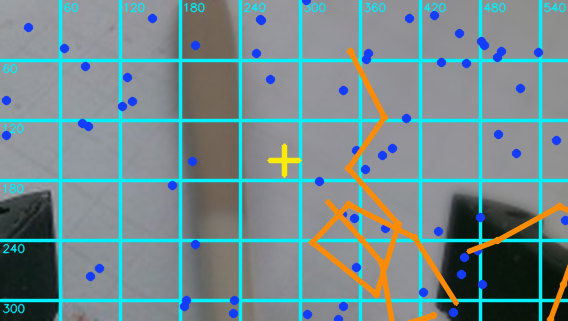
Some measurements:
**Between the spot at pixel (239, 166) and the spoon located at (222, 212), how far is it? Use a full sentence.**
distance from the spoon located at (222, 212) to the spot at pixel (239, 166) is roughly 0.8 in

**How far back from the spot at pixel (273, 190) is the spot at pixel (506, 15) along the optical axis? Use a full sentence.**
Measured from the camera, the spot at pixel (506, 15) sits behind the spot at pixel (273, 190) by 2.9 in.

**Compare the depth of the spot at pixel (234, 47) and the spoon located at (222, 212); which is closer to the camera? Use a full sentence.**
For the spot at pixel (234, 47) versus the spoon located at (222, 212), closer to the camera is the spoon located at (222, 212).

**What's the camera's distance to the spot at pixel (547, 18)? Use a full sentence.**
The camera is separated from the spot at pixel (547, 18) by 10.7 in.

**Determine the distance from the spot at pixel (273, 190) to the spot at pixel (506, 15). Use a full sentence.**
The 3D distance between the spot at pixel (273, 190) and the spot at pixel (506, 15) comes to 5.9 in.

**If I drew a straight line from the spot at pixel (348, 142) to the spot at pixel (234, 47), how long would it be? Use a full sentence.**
The spot at pixel (348, 142) and the spot at pixel (234, 47) are 2.4 in apart.

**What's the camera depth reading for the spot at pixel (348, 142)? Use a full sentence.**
From the viewpoint of this photo, the spot at pixel (348, 142) is 8.4 in away.

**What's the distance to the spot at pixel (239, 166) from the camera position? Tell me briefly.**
The spot at pixel (239, 166) sits 7.5 in from the camera.

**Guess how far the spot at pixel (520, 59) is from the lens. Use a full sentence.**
As far as I can tell, the spot at pixel (520, 59) is 10.0 in from the camera.

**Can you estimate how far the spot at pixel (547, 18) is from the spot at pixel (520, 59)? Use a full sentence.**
The spot at pixel (520, 59) and the spot at pixel (547, 18) are 1.3 in apart.

